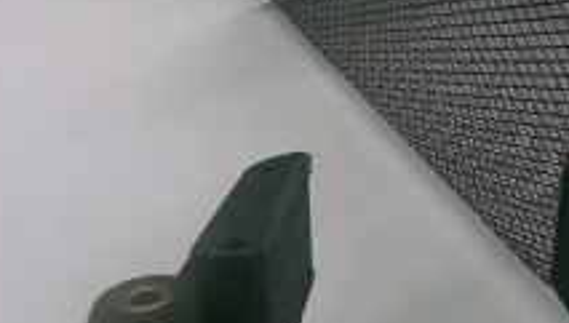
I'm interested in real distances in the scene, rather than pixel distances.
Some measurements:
(1) Could you work out the distance between the point at (474,249) and the point at (535,236)?
Solution: About 2.4 cm
(2) How far would I have to move to get from the point at (375,292) to the point at (412,220) in a straight line?
Solution: About 3.5 cm
(3) Tell me how far into the scene the point at (474,249) sits, measured from the camera.
Solution: About 19.4 cm
(4) Would you say the point at (412,220) sits under 30 cm away from the camera? Reply YES or NO.
Solution: YES
(5) Need depth of the point at (375,292) from the camera.
Solution: About 18.1 cm
(6) Tell me the distance from the camera to the point at (324,70).
Solution: About 27.4 cm
